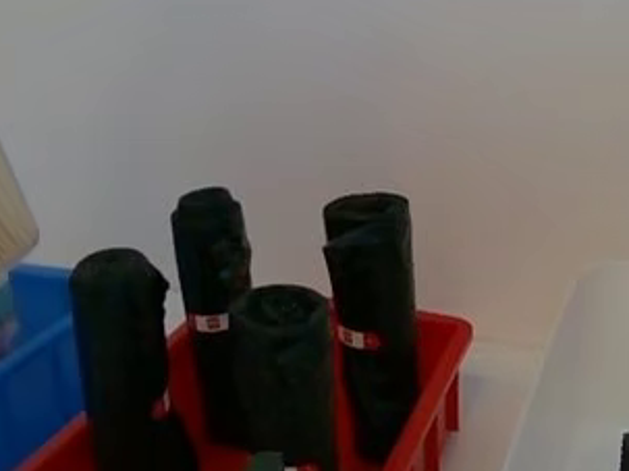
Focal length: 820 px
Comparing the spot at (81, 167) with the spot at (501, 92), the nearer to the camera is the spot at (501, 92).
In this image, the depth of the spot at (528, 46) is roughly 512 mm.
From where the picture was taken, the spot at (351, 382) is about 472 mm away.
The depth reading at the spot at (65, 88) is 686 mm.
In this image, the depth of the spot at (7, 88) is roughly 711 mm.
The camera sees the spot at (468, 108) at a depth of 548 mm.
